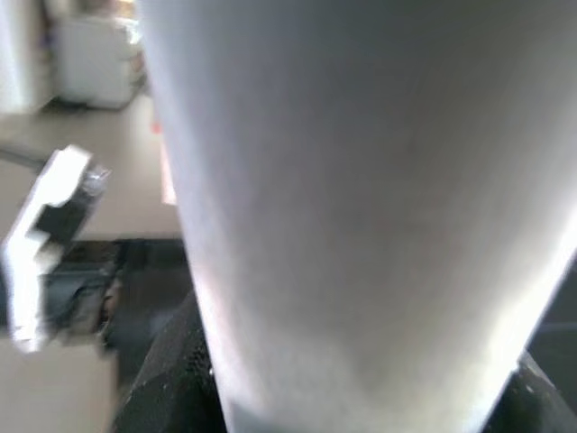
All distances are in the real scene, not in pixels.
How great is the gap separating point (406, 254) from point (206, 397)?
44 mm

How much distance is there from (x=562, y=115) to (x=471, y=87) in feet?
0.037

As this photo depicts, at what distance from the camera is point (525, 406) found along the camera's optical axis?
64 mm

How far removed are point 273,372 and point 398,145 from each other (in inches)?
1.63

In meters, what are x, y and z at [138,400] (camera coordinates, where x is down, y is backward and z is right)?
(0.031, -0.060, -0.026)

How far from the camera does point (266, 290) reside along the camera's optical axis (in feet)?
0.175

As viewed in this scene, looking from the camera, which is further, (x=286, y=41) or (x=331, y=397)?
(x=331, y=397)

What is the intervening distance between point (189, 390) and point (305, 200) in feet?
0.133

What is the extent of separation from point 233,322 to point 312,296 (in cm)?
1.5

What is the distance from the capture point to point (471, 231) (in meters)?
0.047

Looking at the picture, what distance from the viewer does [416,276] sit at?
0.159 ft

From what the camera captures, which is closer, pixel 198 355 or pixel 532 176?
pixel 532 176

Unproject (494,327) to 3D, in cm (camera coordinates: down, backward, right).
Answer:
(1.7, -5.4, 3.0)

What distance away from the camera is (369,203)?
0.148ft

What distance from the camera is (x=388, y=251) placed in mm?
47

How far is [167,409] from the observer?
59 millimetres

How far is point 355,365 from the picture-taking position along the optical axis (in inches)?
2.22

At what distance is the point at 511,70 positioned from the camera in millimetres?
39

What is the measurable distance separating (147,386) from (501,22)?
7.1 centimetres

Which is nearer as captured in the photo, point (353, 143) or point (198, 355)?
point (353, 143)

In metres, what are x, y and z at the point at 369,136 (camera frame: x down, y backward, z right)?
(-0.009, -0.042, 0.009)
